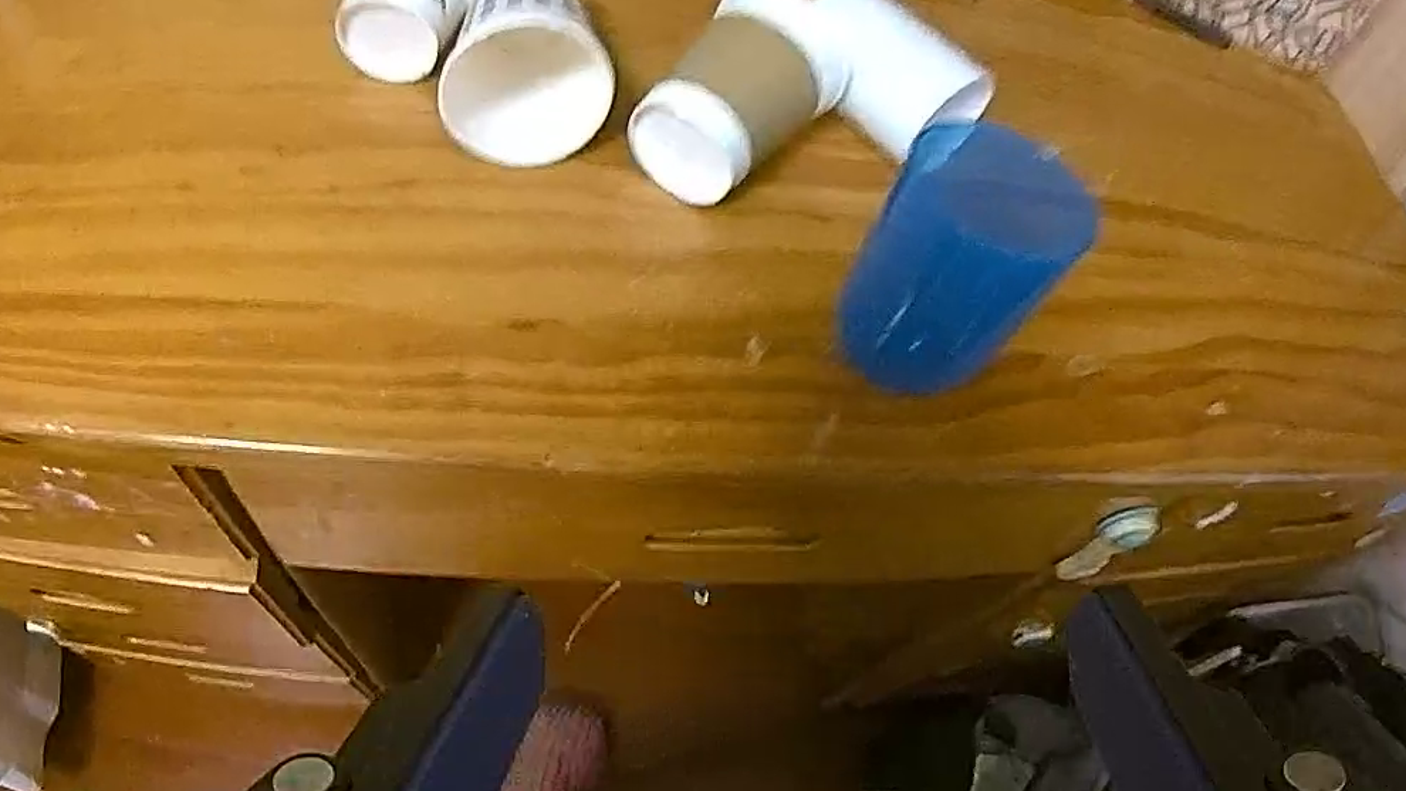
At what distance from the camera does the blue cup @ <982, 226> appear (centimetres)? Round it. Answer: 27
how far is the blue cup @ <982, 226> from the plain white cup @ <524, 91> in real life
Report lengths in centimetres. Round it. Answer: 19
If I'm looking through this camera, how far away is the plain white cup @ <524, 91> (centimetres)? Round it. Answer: 33
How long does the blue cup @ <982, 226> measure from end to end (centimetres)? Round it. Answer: 11
